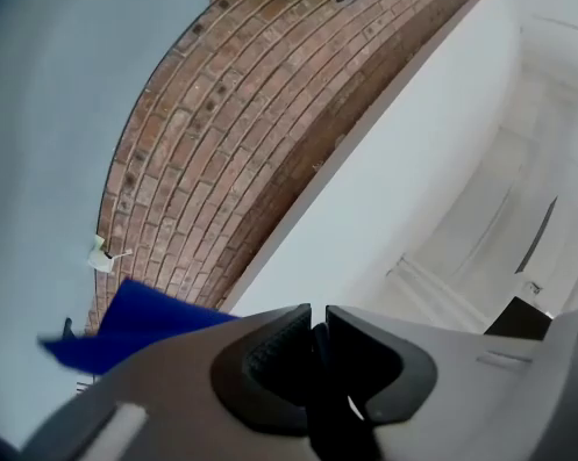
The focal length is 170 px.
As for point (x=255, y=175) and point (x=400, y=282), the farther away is point (x=400, y=282).
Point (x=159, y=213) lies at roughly sixty centimetres from the camera.
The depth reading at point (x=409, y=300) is one hundred forty-three centimetres.
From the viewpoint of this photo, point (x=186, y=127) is forty-eight centimetres away.
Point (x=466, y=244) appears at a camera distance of one hundred twenty-one centimetres.
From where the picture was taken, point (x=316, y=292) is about one hundred thirteen centimetres away.
